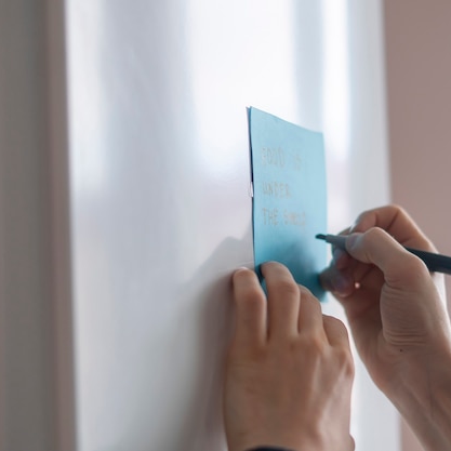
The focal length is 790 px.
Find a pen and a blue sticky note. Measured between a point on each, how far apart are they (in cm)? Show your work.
Pen: pixel (447, 264), depth ≈ 49.0 cm
Blue sticky note: pixel (288, 197), depth ≈ 45.1 cm
Difference in the image plane ≈ 10.8 cm
Depth difference = 49.0 - 45.1 = 3.9 cm
Straight-line distance = √(difference in the image plane² + depth difference²) = √(10.8² + 3.9²) = 11.5 cm
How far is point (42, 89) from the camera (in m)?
0.33
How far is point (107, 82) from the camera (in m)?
0.34
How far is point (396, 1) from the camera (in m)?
0.66
